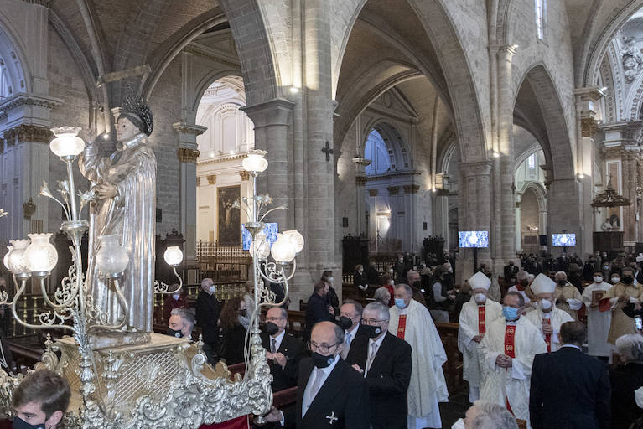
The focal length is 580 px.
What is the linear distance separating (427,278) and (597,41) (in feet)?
50.6

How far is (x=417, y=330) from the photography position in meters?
6.22

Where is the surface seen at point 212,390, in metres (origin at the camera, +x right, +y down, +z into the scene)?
(-0.64, 1.01, 3.28)

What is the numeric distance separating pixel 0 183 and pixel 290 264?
11441 mm

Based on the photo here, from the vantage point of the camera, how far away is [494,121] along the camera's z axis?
1935 centimetres

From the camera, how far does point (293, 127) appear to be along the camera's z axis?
1099 centimetres

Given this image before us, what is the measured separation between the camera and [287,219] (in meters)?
10.8

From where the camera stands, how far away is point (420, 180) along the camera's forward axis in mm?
32046

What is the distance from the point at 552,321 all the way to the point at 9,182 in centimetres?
1579

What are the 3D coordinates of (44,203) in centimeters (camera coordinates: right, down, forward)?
(-810, -33, 1595)

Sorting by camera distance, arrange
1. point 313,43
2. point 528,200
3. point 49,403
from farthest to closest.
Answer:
point 528,200
point 313,43
point 49,403

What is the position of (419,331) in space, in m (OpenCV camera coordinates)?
(0.98, 1.21, 6.23)

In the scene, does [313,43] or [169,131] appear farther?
[169,131]

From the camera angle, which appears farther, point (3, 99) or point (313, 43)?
point (3, 99)

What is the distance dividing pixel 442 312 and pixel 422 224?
21769 mm

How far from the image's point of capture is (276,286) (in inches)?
401

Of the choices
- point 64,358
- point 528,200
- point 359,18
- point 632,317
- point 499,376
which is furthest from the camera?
point 528,200

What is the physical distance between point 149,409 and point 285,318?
8.46ft

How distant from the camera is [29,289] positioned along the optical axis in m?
15.7

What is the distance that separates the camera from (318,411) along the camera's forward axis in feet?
10.8

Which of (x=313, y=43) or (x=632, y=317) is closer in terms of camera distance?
(x=632, y=317)

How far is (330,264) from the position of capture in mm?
11231

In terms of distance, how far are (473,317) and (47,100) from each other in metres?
13.9
